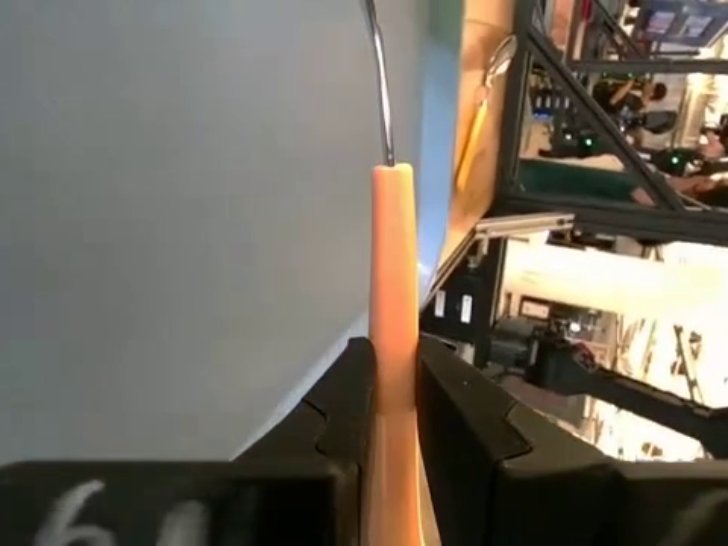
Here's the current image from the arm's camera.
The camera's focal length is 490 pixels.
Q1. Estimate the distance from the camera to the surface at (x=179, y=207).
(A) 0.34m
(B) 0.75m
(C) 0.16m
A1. (C) 0.16m

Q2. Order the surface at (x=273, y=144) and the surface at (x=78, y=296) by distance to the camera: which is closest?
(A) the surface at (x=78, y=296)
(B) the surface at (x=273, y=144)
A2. (A) the surface at (x=78, y=296)

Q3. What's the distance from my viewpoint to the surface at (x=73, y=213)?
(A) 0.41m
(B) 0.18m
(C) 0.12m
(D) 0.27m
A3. (C) 0.12m

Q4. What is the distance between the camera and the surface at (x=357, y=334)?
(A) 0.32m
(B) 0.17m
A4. (A) 0.32m

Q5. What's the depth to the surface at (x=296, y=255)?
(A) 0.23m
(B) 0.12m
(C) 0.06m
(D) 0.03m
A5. (A) 0.23m

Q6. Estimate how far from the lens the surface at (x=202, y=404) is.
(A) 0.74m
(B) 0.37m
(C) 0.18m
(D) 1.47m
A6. (C) 0.18m

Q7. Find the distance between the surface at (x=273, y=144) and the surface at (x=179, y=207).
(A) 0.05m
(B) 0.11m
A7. (A) 0.05m

